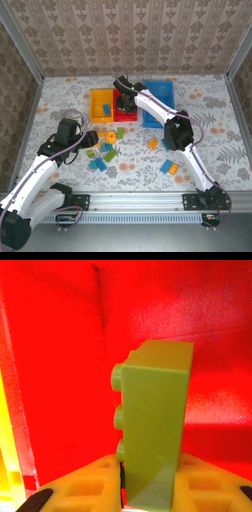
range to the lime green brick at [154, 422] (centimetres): 6.7
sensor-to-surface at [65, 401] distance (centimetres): 10.8
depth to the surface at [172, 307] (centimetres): 12.9
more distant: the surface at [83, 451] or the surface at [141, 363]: surface at [83, 451]
